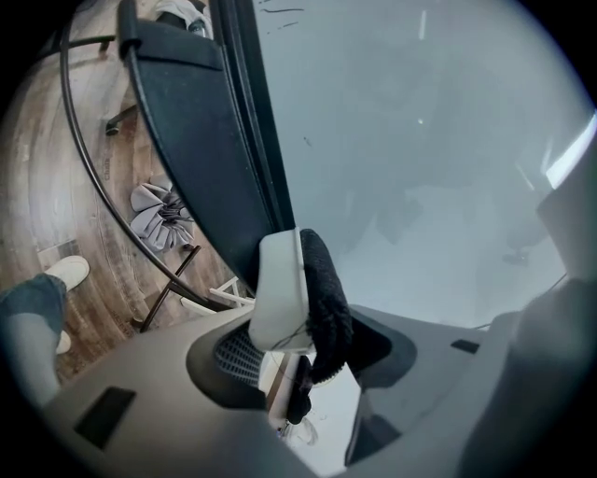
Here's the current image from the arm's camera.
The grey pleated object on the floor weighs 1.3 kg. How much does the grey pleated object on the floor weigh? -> 1.3 kg
Looking at this photo, what's the depth of the eraser seen at (x=297, y=291)? A rough figure will do. Answer in a sentence. -> The distance between the camera and the eraser seen at (x=297, y=291) comes out to 8 cm.
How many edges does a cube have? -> 12 edges
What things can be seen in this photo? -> There is an eraser in a gripper, a whiteboard with a dark frame, a wood-look floor, a grey pleated object on the floor, and part of a person in jeans and light shoes.
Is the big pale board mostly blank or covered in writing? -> It is mostly blank, with just a few dark marks.
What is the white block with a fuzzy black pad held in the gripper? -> A whiteboard eraser
